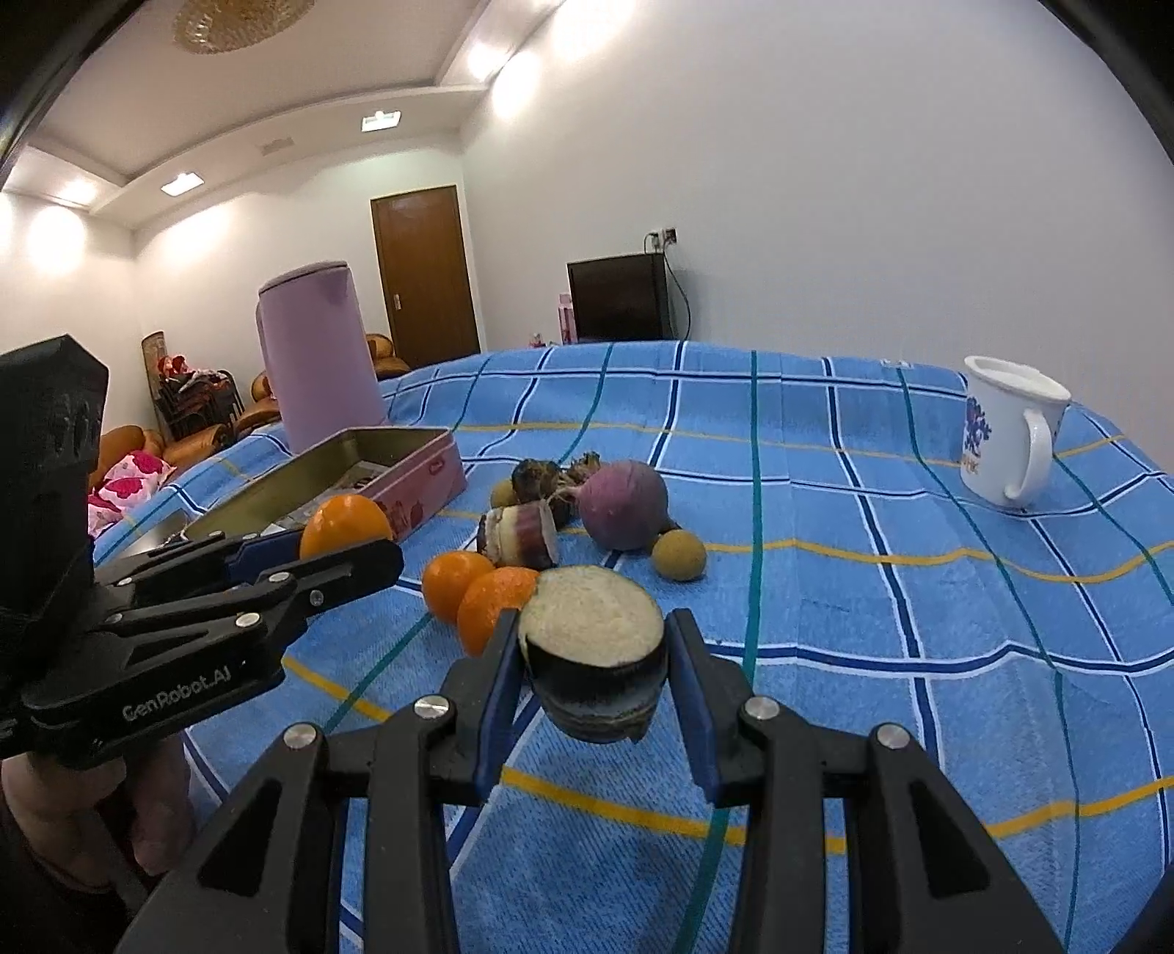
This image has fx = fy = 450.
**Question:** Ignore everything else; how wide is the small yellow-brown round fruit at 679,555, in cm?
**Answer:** 2.7

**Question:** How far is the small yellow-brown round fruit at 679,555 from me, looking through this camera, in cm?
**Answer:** 21.8

